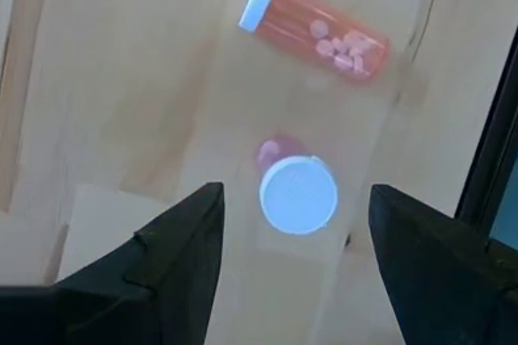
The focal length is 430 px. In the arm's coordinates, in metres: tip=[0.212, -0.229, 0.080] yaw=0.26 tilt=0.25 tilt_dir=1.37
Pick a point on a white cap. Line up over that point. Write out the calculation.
White cap: at (299, 197)
Going straight down, the gripper lands at: (280, 167)
Offset right in the picture ≈ 0.006 m
Offset up in the picture ≈ -0.011 m
Picture right, in the arm's axes = (cos(yaw), sin(yaw)) = (cos(0.26), sin(0.26)) = (0.966, 0.257)
Picture up, in the arm's axes = (-sin(yaw), cos(yaw)) = (-0.257, 0.966)
Move = offset right × picture right + offset up × picture up = 0.006 × (0.966, 0.257) + (-0.011) × (-0.257, 0.966) = (0.009, -0.009) m
Target = tip + move = (0.212, -0.229) + (0.009, -0.009) = (0.221, -0.238) m
Length of the move = √(0.009² + (-0.009)²) = 0.013 m
Lined up before the move (within 0.02 m)? 0.013 < 0.02, so yes
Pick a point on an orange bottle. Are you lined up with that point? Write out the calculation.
Orange bottle: at (287, 17)
Going straight down, the gripper lands at: (280, 167)
Offset right in the picture ≈ 0.011 m
Offset up in the picture ≈ 0.061 m
Picture right, in the arm's axes = (cos(yaw), sin(yaw)) = (cos(0.26), sin(0.26)) = (0.966, 0.257)
Picture up, in the arm's axes = (-sin(yaw), cos(yaw)) = (-0.257, 0.966)
Move = offset right × picture right + offset up × picture up = 0.011 × (0.966, 0.257) + 0.061 × (-0.257, 0.966) = (-0.005, 0.062) m
Target = tip + move = (0.212, -0.229) + (-0.005, 0.062) = (0.207, -0.167) m
Length of the move = √((-0.005)² + 0.062²) = 0.062 m
Lined up (within 0.02 m)? 0.062 ≥ 0.02, so no
